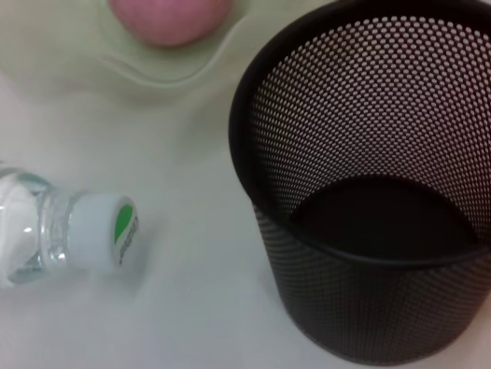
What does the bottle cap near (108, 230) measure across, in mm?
approximately 27 millimetres
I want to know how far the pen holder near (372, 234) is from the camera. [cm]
approximately 23.5 centimetres
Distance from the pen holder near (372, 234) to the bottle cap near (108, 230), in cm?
approximately 10.8 centimetres
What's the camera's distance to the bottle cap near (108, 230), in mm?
approximately 219 millimetres
